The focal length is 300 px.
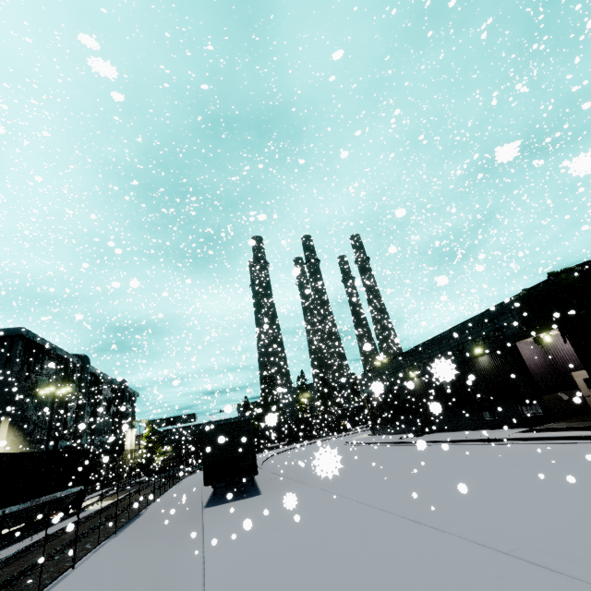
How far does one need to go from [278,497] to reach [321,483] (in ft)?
11.9

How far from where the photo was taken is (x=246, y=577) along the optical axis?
243 inches

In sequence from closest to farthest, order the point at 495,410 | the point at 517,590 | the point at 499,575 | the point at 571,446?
1. the point at 517,590
2. the point at 499,575
3. the point at 571,446
4. the point at 495,410

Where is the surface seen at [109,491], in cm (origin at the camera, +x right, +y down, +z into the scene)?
(-2043, 2154, 3244)

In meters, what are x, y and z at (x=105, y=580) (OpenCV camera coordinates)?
(-5.23, 7.86, 8.15)

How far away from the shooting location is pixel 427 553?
5.70 meters

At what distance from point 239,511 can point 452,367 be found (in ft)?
44.3

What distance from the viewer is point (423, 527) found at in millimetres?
6906

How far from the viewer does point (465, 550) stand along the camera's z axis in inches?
216

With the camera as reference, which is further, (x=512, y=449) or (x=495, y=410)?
(x=495, y=410)

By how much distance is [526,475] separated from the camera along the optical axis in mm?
10312

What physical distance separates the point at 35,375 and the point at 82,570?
29.4 meters

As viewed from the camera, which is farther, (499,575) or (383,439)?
(383,439)

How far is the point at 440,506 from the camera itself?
893 cm

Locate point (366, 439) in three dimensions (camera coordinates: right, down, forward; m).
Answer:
(8.66, 17.60, 36.22)

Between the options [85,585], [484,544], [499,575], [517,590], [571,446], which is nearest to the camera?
[517,590]

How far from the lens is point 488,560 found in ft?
16.5

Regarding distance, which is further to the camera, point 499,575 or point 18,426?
point 18,426

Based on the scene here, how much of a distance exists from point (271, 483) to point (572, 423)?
56.1 ft

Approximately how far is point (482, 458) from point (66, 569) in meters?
16.9

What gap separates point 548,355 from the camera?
19.7 meters

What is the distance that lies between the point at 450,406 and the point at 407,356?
6.45m

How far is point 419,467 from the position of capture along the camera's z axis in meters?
15.1
